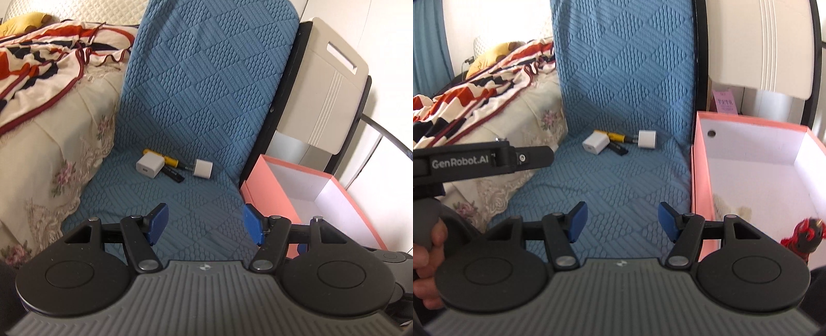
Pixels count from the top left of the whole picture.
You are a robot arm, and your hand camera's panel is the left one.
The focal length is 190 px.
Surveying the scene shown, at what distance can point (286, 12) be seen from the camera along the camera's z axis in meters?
0.353

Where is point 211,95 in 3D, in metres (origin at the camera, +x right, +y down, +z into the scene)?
(0.013, -0.167, 0.451)

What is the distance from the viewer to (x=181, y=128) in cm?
48.1

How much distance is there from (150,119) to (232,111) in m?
0.208

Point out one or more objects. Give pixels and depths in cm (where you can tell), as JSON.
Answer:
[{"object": "flat black stick", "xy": [173, 175], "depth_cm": 48.2}, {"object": "white square plastic charger", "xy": [150, 165], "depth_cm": 44.6}, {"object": "blue quilted fabric chair cover", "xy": [195, 103], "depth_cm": 45.7}, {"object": "striped blanket", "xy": [39, 59]}, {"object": "white rounded plastic plug adapter", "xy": [203, 168], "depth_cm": 51.1}]

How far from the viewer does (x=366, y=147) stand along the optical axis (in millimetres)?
578

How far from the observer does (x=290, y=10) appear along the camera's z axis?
1.148 feet

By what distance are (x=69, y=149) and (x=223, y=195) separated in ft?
1.218

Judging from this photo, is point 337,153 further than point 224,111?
Yes

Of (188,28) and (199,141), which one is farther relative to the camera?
(199,141)

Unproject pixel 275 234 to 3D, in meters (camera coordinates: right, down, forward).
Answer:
(0.030, 0.032, 0.078)

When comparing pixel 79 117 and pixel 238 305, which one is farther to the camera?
pixel 79 117

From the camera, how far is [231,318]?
0.039m

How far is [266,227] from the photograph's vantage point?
97 millimetres

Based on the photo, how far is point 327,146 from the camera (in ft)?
1.817

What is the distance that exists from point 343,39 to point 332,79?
147mm

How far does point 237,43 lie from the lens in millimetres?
399

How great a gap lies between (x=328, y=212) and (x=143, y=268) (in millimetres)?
693
